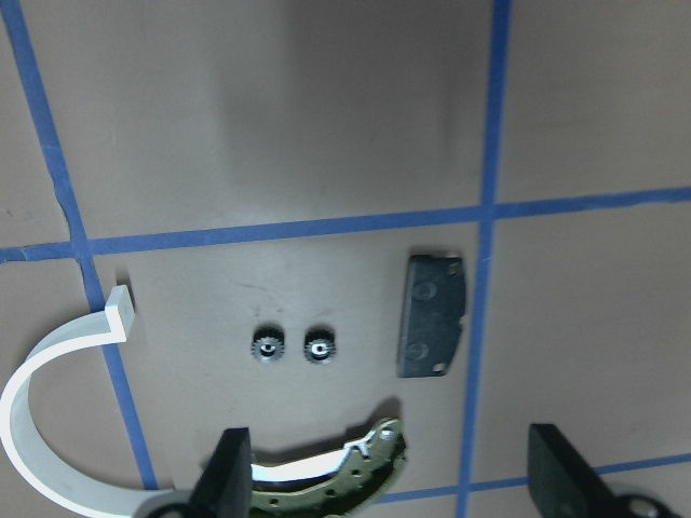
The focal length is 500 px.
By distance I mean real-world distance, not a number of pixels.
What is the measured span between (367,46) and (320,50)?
2.5cm

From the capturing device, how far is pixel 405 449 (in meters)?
0.356

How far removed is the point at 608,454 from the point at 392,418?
0.653ft

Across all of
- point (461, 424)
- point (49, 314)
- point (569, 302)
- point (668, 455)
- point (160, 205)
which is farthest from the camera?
point (668, 455)

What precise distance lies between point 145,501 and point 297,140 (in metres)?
0.288

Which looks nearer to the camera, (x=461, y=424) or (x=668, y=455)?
(x=461, y=424)

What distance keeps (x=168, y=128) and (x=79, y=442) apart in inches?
9.09

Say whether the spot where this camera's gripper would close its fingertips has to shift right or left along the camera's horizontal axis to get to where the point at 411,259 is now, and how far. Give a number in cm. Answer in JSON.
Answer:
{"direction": "right", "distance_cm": 2.7}

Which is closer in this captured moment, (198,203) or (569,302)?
(198,203)

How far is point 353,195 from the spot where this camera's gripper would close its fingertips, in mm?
166

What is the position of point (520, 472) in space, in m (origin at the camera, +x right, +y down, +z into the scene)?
(0.141, 0.173, 0.409)

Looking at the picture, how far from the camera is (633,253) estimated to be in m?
0.333

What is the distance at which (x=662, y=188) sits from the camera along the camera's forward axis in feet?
1.035

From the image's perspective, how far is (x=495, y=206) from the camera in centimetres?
30.8

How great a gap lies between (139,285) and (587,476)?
26.3 cm

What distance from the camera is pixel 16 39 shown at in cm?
24.2

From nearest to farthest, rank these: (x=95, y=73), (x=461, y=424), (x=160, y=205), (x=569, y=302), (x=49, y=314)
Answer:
1. (x=95, y=73)
2. (x=160, y=205)
3. (x=49, y=314)
4. (x=569, y=302)
5. (x=461, y=424)

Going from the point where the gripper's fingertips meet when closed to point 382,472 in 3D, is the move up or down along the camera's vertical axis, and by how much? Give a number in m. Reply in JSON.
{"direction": "down", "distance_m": 0.095}

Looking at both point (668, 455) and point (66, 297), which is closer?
point (66, 297)

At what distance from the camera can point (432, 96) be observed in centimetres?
27.6

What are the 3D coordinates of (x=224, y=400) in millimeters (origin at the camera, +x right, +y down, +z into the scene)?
(-86, 97, 346)

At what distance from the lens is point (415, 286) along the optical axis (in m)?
0.314

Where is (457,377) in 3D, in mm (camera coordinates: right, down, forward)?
(78, 84, 361)

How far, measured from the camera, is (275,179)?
0.937 feet

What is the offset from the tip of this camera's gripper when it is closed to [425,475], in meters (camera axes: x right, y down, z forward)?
(0.049, 0.113, 0.238)

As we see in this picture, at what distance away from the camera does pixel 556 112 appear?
0.943 feet

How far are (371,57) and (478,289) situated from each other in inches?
6.35
